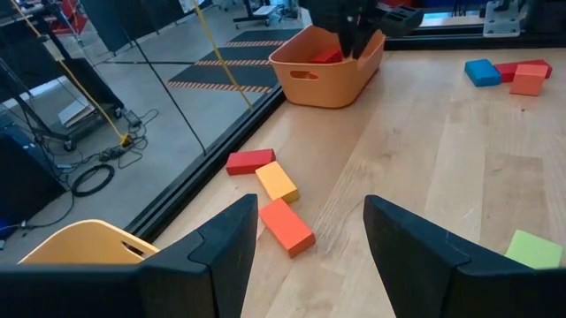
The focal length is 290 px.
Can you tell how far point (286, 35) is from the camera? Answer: 11.2 ft.
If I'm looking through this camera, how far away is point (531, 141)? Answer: 1.0 ft.
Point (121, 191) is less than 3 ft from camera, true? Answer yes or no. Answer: No.
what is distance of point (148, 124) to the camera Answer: 8.0 ft.
